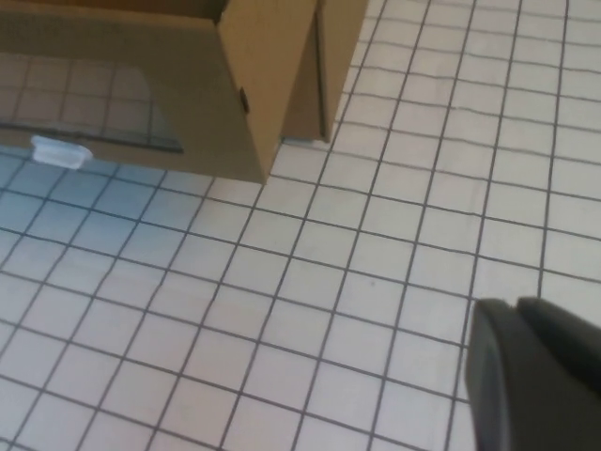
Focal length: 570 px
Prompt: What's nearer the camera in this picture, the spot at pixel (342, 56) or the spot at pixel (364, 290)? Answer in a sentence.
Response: That's the spot at pixel (364, 290).

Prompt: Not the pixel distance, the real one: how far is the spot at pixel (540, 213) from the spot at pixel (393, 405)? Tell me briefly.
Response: Straight line: 20.3 cm.

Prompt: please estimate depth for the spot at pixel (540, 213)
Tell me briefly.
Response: 46.7 cm, roughly.

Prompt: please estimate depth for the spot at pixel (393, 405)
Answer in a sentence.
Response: I'd say 39.0 cm.

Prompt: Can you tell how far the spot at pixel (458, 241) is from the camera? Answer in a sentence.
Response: Its depth is about 46.0 cm.

